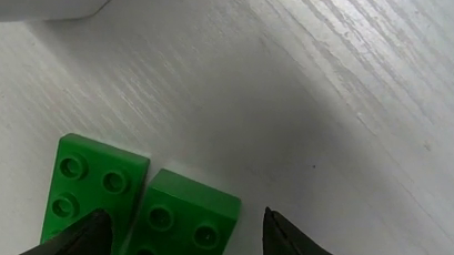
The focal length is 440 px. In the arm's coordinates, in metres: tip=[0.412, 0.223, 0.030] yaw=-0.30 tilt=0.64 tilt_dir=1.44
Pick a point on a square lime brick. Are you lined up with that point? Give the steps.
Square lime brick: at (185, 221)
Where the gripper would land if it went straight down: (186, 219)
Offset right in the image ≈ 0.002 m
Offset up in the image ≈ 0.002 m
Image right, in the arm's axes = (cos(yaw), sin(yaw)) = (cos(-0.30), sin(-0.30)) = (0.955, -0.296)
Image up, in the arm's axes = (-sin(yaw), cos(yaw)) = (0.296, 0.955)
Move = offset right × image right + offset up × image up = 0.002 × (0.955, -0.296) + 0.002 × (0.296, 0.955) = (0.003, 0.001) m
Goal = tip + move = (0.412, 0.223) + (0.003, 0.001) = (0.415, 0.224) m
Distance to move = √(0.003² + 0.001²) = 0.003 m
Lined up (within 0.02 m)? 0.003 < 0.02, so yes
